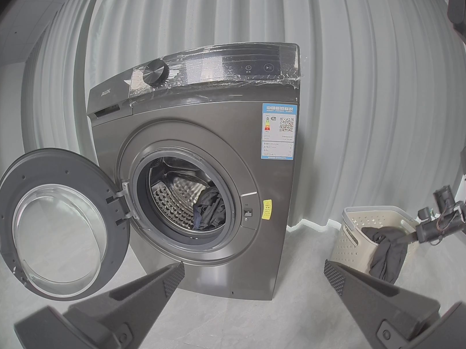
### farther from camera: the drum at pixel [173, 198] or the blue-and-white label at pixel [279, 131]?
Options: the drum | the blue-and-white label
the drum

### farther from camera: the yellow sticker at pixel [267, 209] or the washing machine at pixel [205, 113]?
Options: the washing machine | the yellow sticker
the yellow sticker

